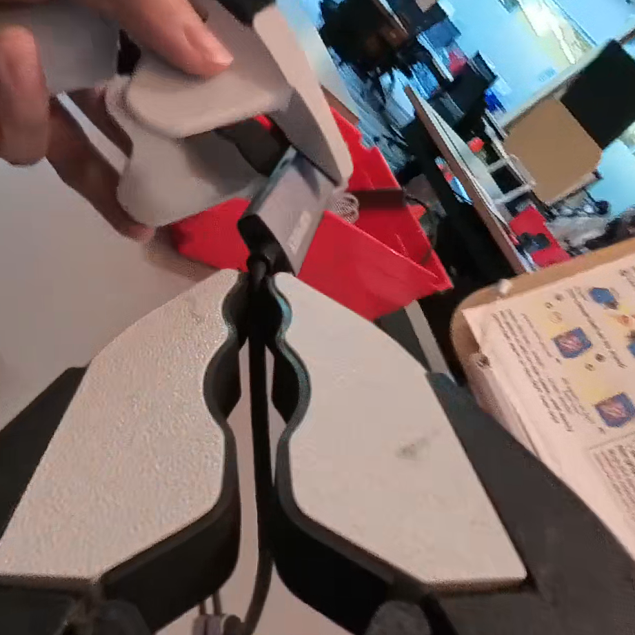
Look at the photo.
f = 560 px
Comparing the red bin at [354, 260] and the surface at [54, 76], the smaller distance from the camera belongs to the surface at [54, 76].
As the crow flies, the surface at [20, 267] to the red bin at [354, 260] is 11 inches.
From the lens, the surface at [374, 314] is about 23 inches away.
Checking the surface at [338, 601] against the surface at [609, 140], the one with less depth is the surface at [338, 601].
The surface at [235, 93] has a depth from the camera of 6 inches.
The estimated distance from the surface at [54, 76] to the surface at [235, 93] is 2 inches.
